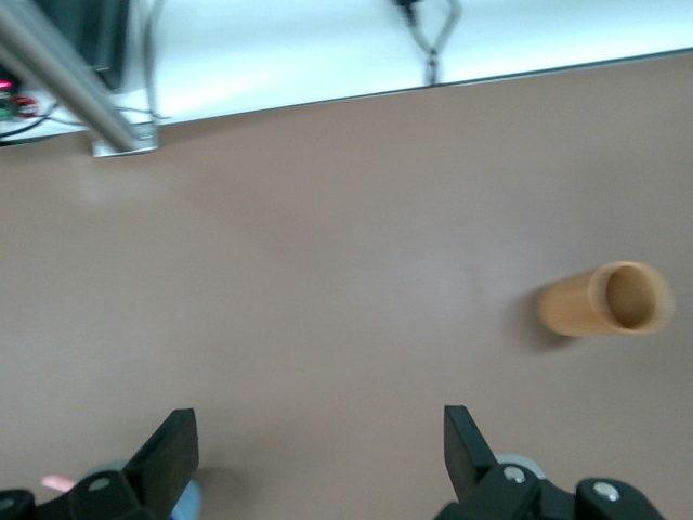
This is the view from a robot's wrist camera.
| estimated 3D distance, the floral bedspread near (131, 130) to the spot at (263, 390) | not found |
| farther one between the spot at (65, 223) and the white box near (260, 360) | not in this picture |
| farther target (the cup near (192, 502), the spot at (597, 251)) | the spot at (597, 251) |
